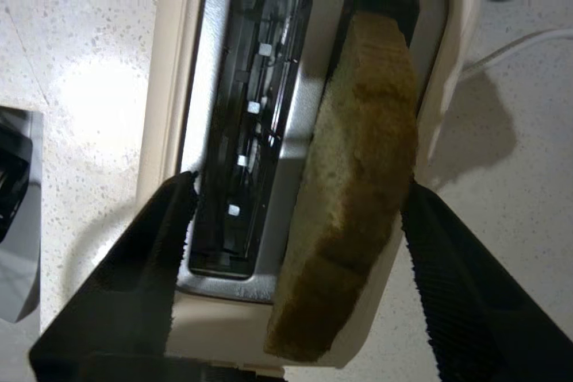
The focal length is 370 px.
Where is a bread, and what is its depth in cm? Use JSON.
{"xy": [360, 164], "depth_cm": 8.9}
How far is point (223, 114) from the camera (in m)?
0.146
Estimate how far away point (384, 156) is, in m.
0.089
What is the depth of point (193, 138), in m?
0.147
